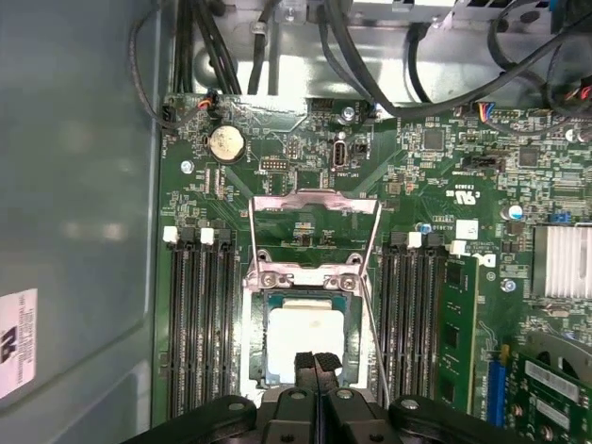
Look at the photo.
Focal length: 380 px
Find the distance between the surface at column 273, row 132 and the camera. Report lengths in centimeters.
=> 22.3 cm.
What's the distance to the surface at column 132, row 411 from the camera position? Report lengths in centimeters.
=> 20.9 cm.
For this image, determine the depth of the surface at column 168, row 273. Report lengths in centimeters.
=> 22.0 cm.
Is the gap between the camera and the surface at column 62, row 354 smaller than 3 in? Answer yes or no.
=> No.
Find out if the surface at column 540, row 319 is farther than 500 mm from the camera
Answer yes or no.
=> No.
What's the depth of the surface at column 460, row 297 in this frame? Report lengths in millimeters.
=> 200 mm.
